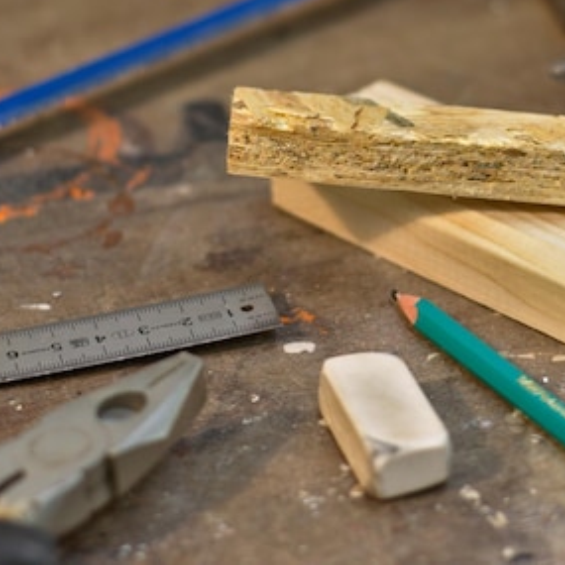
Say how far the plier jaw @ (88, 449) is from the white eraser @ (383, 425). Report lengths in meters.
0.067
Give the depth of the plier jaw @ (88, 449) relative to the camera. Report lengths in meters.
0.469
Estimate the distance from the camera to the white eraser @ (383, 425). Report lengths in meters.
0.489
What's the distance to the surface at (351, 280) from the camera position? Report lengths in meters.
0.556
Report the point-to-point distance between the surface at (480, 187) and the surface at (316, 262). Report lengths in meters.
0.054
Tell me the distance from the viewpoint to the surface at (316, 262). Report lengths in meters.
0.563
